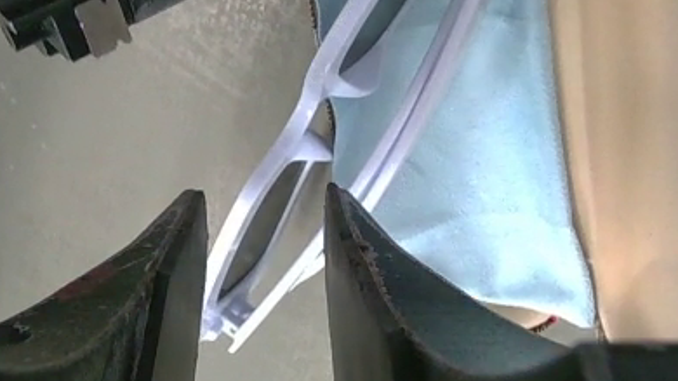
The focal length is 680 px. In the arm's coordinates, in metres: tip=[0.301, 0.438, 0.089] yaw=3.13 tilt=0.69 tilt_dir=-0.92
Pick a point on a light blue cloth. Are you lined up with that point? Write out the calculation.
Light blue cloth: at (478, 200)
Where the gripper would land if it went straight down: (337, 135)
Gap right in the image ≈ 0.036 m
Gap up in the image ≈ -0.023 m
Image right, in the arm's axes = (cos(yaw), sin(yaw)) = (cos(3.13), sin(3.13)) = (-1.000, 0.012)
Image up, in the arm's axes = (-sin(yaw), cos(yaw)) = (-0.012, -1.000)
Move = gap right × image right + gap up × image up = 0.036 × (-1.000, 0.012) + (-0.023) × (-0.012, -1.000) = (-0.036, 0.023) m
Goal = tip + move = (0.301, 0.438) + (-0.036, 0.023) = (0.265, 0.461) m
Length of the move = √((-0.036)² + 0.023²) = 0.043 m
Lined up (within 0.02 m)? 0.043 ≥ 0.02, so no
